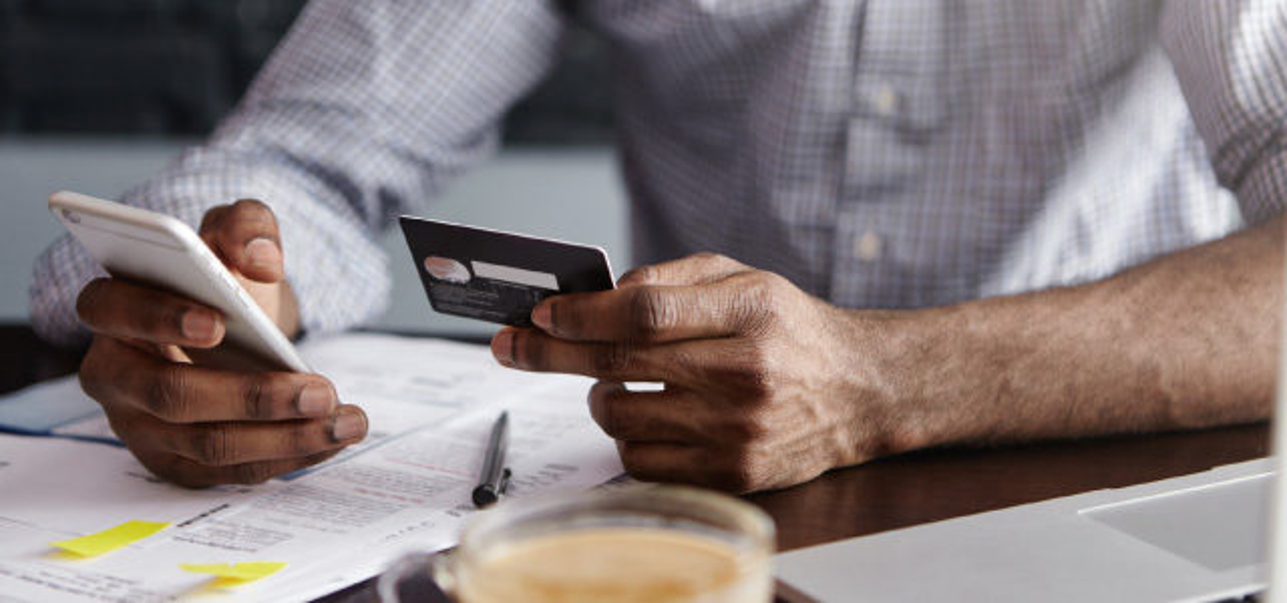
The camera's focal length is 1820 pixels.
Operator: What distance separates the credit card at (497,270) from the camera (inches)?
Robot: 29.3
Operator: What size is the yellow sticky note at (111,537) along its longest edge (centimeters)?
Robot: 4.7
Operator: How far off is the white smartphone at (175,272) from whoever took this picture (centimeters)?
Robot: 76.9
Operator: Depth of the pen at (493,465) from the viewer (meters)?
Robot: 0.791
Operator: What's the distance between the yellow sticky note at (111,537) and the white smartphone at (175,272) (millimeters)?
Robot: 115
